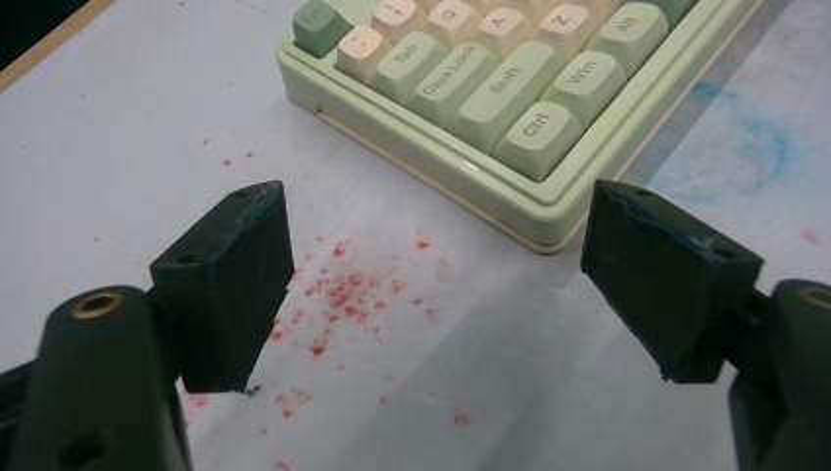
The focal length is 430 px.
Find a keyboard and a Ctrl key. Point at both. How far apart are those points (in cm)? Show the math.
Keyboard: at (512, 95), depth: about 13.1 cm
Ctrl key: at (545, 132), depth: about 12.2 cm
Offset in the image plane: about 1.6 cm
Depth offset = 13.1 - 12.2 = 0.9 cm
Total distance = sqrt(offset in the image plane^2 + depth offset^2) = sqrt(1.6^2 + 0.9^2) = 1.8 cm
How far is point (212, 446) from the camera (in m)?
0.136
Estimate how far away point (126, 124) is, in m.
0.237
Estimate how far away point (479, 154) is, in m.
0.133
